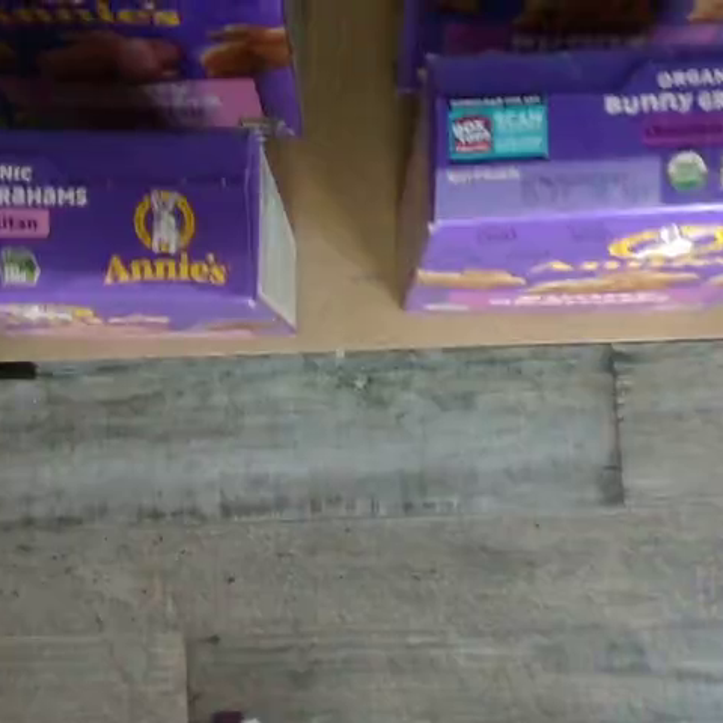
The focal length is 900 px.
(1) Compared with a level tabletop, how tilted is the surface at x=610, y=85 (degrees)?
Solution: 11°
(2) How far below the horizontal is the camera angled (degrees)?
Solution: 85°
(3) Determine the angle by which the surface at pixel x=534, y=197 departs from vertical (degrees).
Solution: 81°
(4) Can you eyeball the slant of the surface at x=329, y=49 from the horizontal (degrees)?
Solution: 2°
